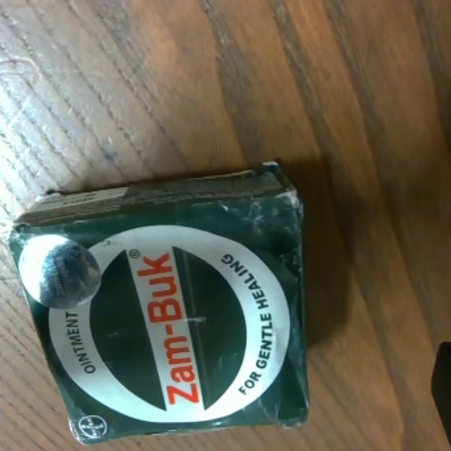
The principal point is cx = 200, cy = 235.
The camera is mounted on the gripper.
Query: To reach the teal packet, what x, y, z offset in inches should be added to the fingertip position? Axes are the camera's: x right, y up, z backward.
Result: (-0.3, 1.1, 0.1)
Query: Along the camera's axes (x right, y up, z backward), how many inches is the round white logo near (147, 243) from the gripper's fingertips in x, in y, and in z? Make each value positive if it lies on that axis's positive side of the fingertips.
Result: (-0.4, 1.3, 0.2)
